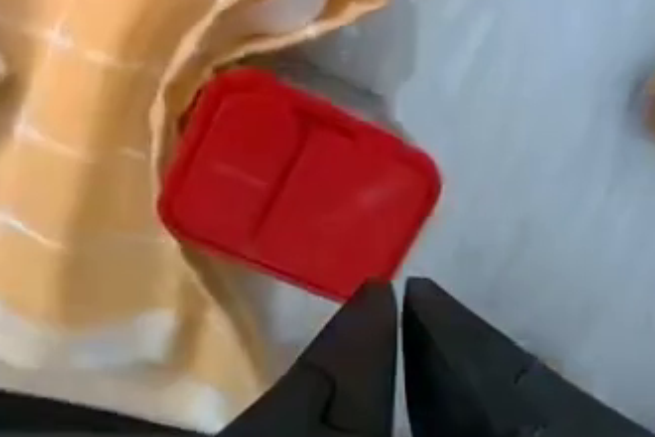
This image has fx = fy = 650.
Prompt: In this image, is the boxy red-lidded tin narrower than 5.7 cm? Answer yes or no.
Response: yes

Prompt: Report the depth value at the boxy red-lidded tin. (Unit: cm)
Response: 15.6 cm

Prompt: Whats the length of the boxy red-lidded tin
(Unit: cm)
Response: 6.2 cm

